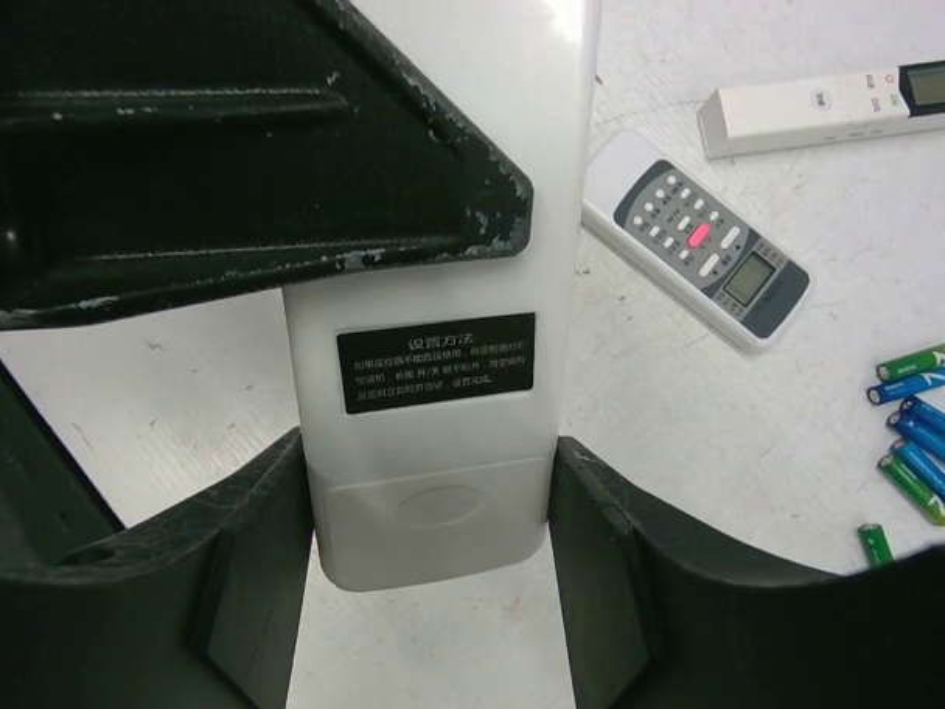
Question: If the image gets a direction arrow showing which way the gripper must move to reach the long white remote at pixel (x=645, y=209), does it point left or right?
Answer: right

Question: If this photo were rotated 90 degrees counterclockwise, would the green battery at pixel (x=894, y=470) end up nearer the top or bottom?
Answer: top

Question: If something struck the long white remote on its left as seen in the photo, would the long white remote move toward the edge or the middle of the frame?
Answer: the edge

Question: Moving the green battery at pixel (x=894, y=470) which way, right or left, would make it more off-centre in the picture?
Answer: right

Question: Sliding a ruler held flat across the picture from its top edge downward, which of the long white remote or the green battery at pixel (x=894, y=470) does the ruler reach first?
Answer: the long white remote

